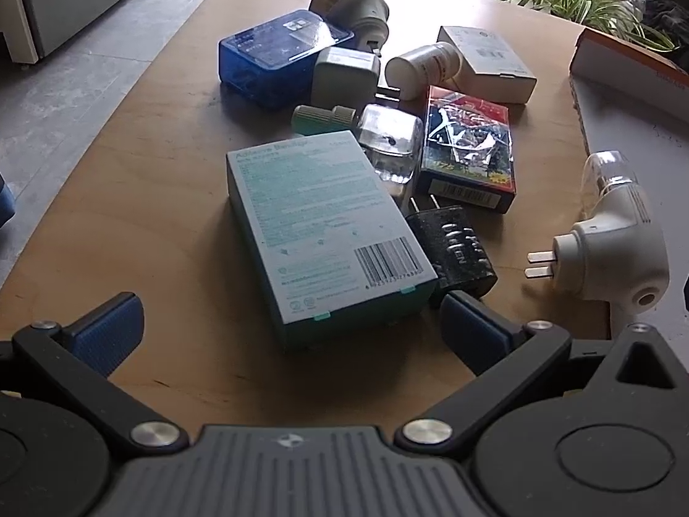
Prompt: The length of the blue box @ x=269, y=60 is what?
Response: 0.097 meters

